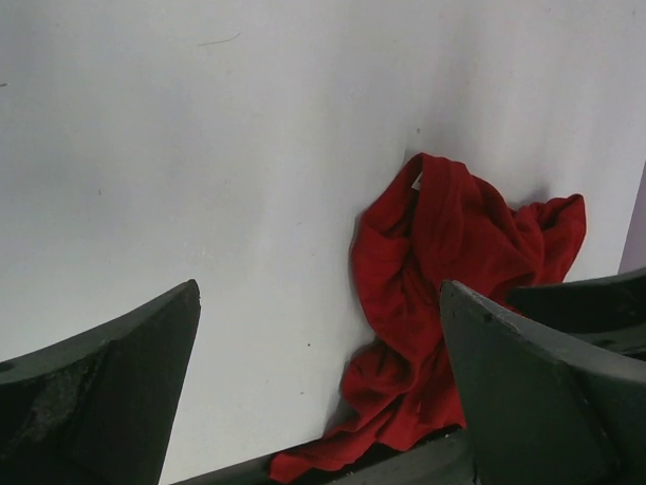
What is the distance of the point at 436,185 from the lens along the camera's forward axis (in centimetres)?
30.4

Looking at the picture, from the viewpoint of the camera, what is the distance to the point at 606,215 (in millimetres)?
579

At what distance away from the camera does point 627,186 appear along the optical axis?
60.8 cm

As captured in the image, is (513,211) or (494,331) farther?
(513,211)

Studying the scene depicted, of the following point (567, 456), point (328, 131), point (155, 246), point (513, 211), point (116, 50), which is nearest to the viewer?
point (567, 456)

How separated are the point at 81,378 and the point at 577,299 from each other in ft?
0.964

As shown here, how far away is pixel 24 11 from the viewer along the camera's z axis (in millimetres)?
166

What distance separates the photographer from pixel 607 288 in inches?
10.35

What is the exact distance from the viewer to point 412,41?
0.972ft

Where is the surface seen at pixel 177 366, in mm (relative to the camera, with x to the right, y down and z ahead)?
(-45, 38, 125)

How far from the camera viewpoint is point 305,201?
0.267m

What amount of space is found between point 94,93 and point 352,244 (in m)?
0.184

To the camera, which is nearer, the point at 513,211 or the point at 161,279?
the point at 161,279

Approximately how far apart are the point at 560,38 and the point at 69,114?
454mm

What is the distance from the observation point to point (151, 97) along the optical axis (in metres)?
0.201

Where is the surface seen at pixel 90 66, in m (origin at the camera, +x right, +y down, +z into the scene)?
(-0.106, -0.080, 0.183)

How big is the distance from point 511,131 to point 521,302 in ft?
0.593

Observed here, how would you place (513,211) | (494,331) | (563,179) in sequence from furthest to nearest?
(563,179) > (513,211) > (494,331)

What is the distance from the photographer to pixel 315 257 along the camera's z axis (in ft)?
0.925

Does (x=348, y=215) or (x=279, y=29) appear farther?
(x=348, y=215)

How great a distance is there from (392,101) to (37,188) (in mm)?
226

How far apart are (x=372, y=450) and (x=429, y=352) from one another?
0.361ft

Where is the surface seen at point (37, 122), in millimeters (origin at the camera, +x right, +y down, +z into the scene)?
(-125, -53, 176)
